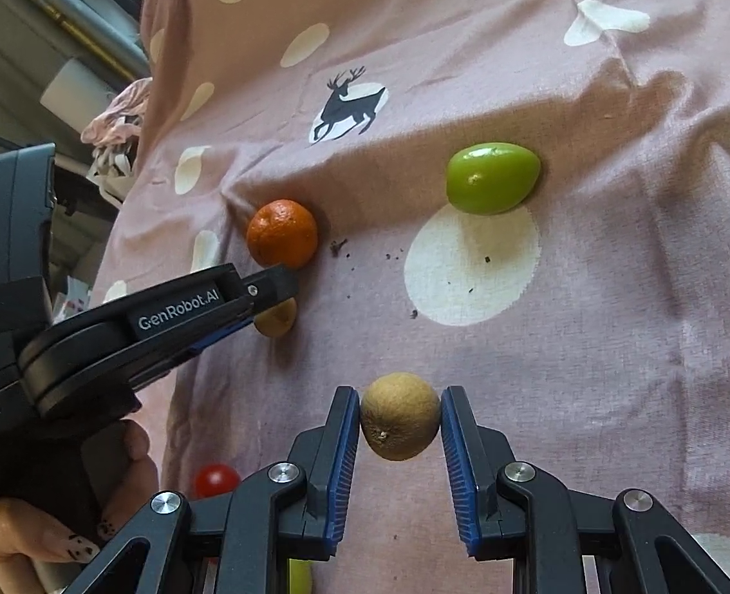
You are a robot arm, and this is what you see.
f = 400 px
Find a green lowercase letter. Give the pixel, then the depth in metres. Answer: Green lowercase letter not found.
How far away does the green fruit at (491, 178) sit from the point where this was shot? Answer: 0.163 meters.
Find a yellow-green fruit. Give the pixel, then the depth in metres. Answer: (300, 589), 0.135 meters
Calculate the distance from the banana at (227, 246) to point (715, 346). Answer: Not visible.
